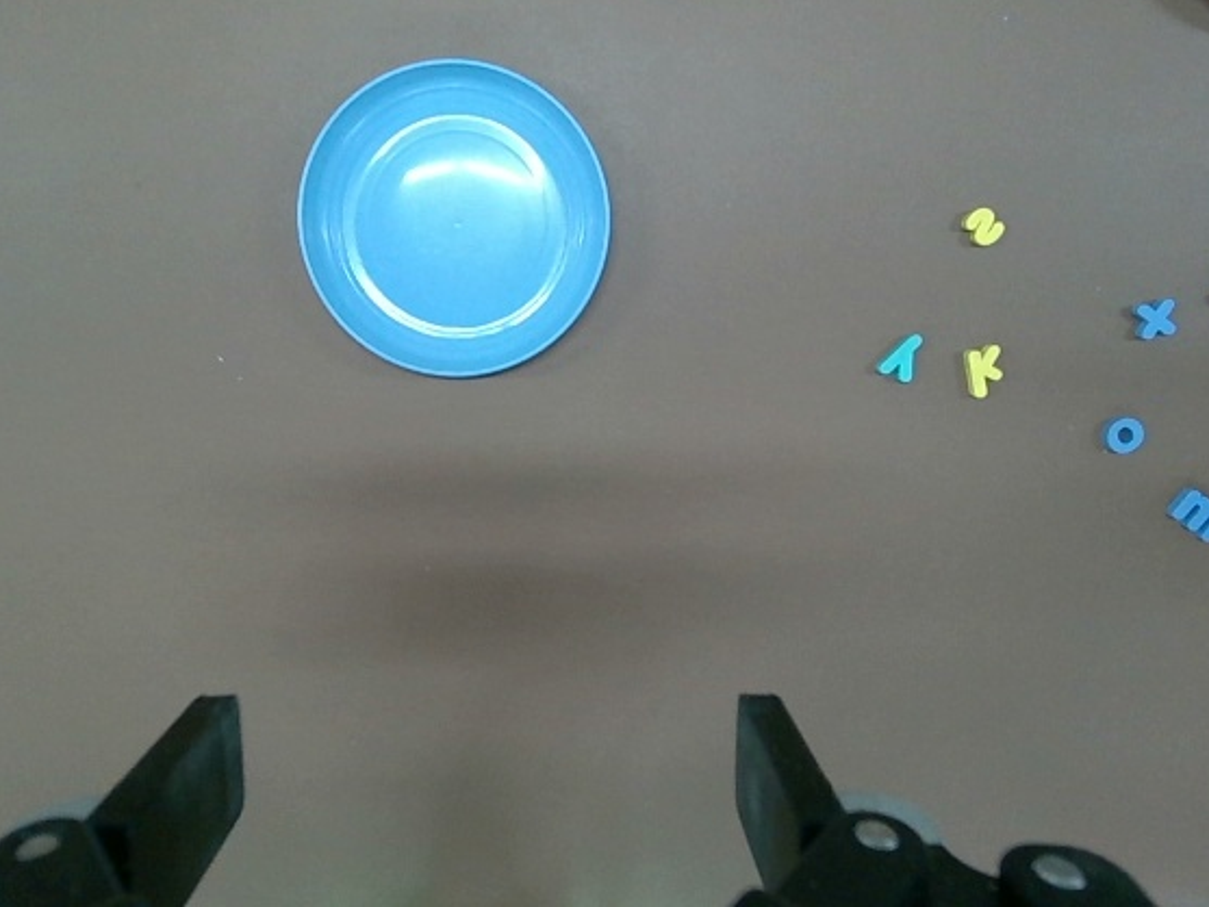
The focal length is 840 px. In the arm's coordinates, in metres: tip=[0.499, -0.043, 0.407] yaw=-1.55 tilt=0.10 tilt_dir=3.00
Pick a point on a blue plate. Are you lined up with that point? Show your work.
Blue plate: pixel (454, 218)
Spot straight below the gripper: (539, 375)
Error right in the picture ≈ -0.053 m
Error up in the picture ≈ 0.105 m
Picture right, in the arm's axes = (cos(yaw), sin(yaw)) = (cos(-1.55), sin(-1.55)) = (0.021, -1.000)
Picture up, in the arm's axes = (-sin(yaw), cos(yaw)) = (1.000, 0.021)
Move = error right × picture right + error up × picture up = -0.053 × (0.021, -1.000) + 0.105 × (1.000, 0.021) = (0.104, 0.055) m
New position = tip + move = (0.499, -0.043) + (0.104, 0.055) = (0.603, 0.012) m
Length of the move = √(0.104² + 0.055²) = 0.118 m
Lined up (within 0.02 m)? 0.118 ≥ 0.02, so no
